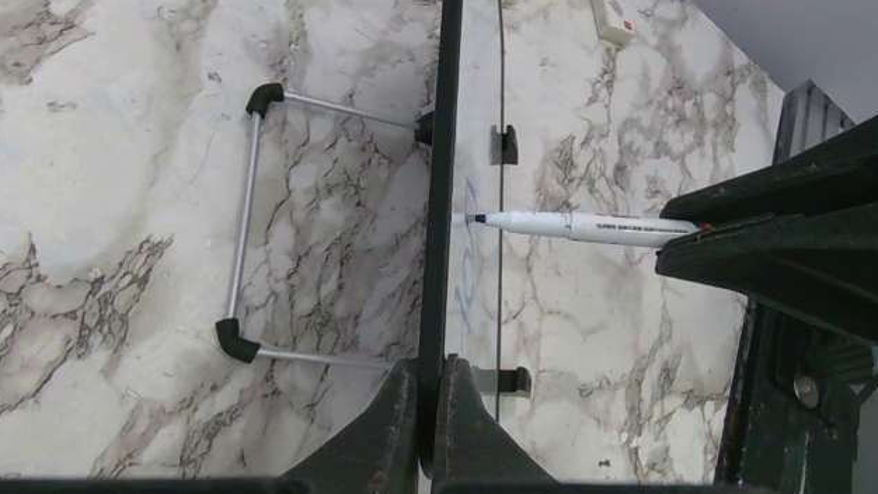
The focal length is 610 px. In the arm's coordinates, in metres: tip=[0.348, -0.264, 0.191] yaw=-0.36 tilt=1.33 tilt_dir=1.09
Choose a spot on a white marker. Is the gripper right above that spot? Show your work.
White marker: pixel (633, 232)
Going straight down, the gripper lands at: (280, 471)
Offset right in the picture ≈ 0.073 m
Offset up in the picture ≈ 0.059 m
Picture right, in the arm's axes = (cos(yaw), sin(yaw)) = (cos(-0.36), sin(-0.36)) = (0.936, -0.352)
Picture up, in the arm's axes = (-sin(yaw), cos(yaw)) = (0.352, 0.936)
Move = offset right * picture right + offset up * picture up = 0.073 * (0.936, -0.352) + 0.059 * (0.352, 0.936) = (0.089, 0.030) m
Goal = tip + move = (0.348, -0.264) + (0.089, 0.030) = (0.437, -0.234) m
Length of the move = sqrt(0.089^2 + 0.030^2) = 0.094 m
Lined up (within 0.02 m)? 0.094 >= 0.02, so no
